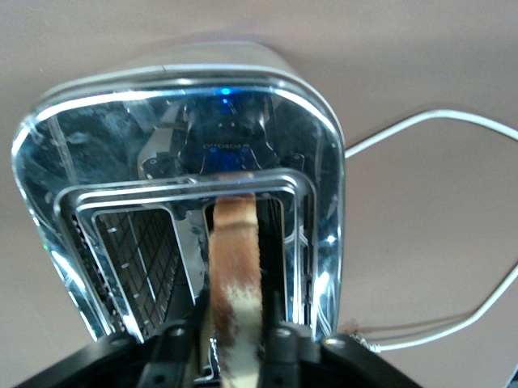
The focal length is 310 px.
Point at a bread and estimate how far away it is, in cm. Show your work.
Location: (235, 274)
Edge pixels: (210, 292), (261, 290)
Size in pixels = sqrt((261 - 210)^2 + (292 - 290)^2) = 51 px
True size ≈ 2.1 cm
Depth = focal length * true size / size in pixels = 310 * 2.1 / 51 = 12.8 cm
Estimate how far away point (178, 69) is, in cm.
12.4
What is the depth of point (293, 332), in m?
0.117
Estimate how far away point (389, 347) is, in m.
0.480
